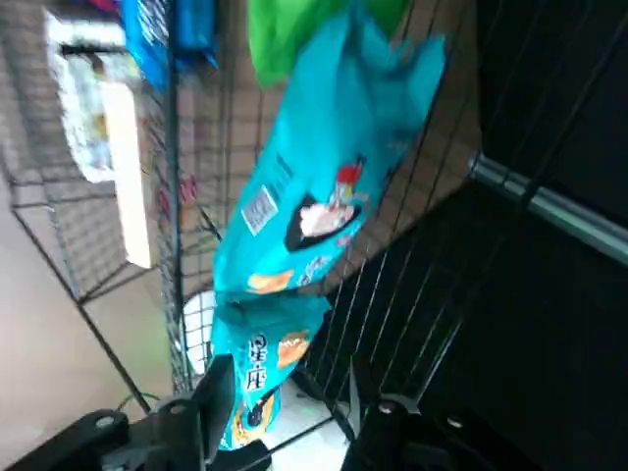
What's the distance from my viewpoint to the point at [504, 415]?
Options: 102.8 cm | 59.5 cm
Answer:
59.5 cm
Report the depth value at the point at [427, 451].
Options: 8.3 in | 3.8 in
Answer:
3.8 in
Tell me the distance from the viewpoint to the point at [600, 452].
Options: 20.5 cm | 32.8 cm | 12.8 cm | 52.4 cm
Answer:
52.4 cm
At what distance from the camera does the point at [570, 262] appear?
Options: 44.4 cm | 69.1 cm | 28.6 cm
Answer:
69.1 cm
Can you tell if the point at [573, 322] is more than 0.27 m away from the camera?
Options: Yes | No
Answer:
Yes
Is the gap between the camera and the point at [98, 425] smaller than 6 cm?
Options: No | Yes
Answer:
No
